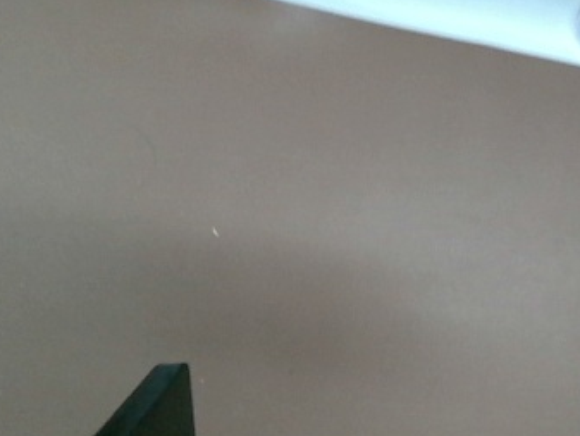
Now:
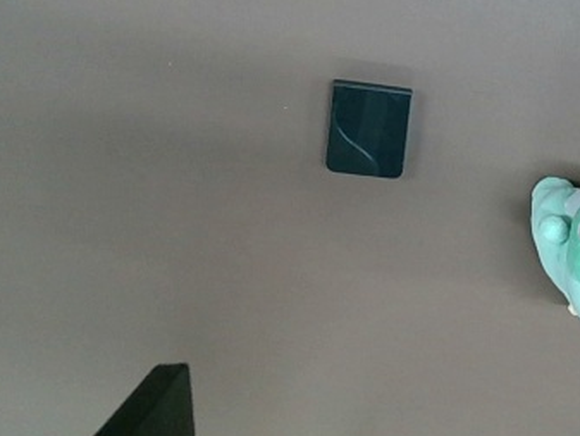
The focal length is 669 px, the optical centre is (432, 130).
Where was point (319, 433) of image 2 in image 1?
out of view
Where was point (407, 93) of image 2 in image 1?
out of view
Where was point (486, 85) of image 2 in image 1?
out of view
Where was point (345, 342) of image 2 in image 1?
out of view
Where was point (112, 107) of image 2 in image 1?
out of view
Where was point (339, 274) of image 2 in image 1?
out of view
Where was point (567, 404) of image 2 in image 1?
out of view
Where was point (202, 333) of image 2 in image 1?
out of view
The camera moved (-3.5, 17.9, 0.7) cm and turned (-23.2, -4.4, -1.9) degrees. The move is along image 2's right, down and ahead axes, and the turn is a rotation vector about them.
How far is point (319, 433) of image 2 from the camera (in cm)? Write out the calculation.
Match in image 1: out of view, so can't triangulate
Depth by eye: about 68.2 cm
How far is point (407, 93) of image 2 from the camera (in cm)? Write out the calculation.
Match in image 1: out of view, so can't triangulate
Depth by eye: about 60.2 cm
